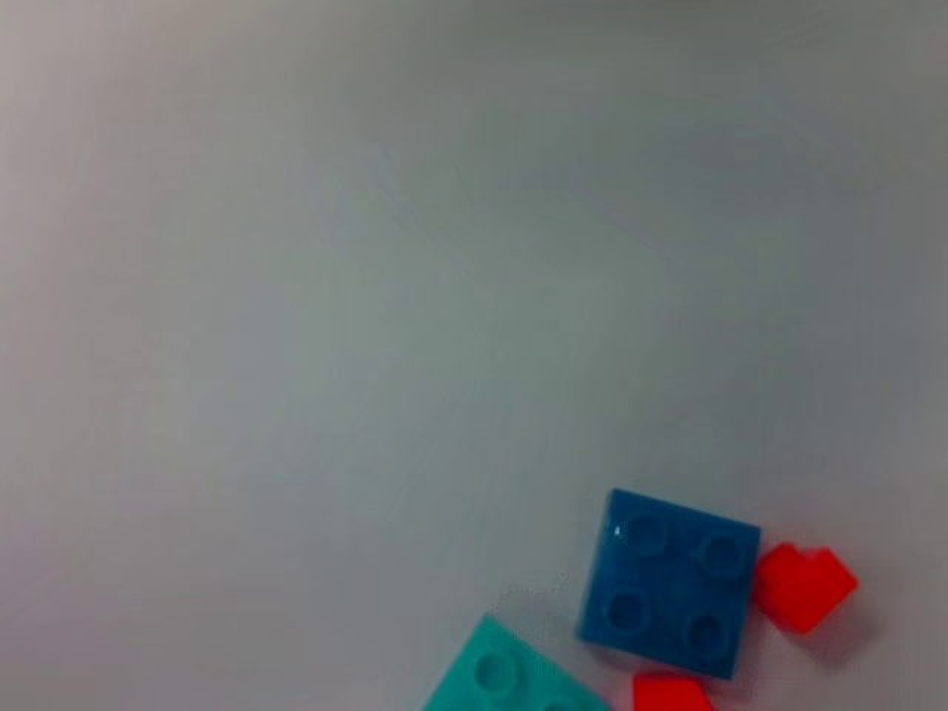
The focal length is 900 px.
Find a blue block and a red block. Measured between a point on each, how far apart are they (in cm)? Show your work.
Blue block: at (673, 569), depth ≈ 18.0 cm
Red block: at (797, 584), depth ≈ 18.1 cm
Offset in the image plane ≈ 2.5 cm
Depth offset = 18.1 - 18.0 = 0.1 cm
Distance = √(offset in the image plane² + depth offset²) = √(2.5² + 0.1²) = 2.5 cm
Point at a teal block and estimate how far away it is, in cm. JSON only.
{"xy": [498, 674], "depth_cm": 17.9}
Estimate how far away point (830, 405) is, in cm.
20.2
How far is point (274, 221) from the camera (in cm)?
21.3
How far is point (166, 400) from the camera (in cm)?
20.3
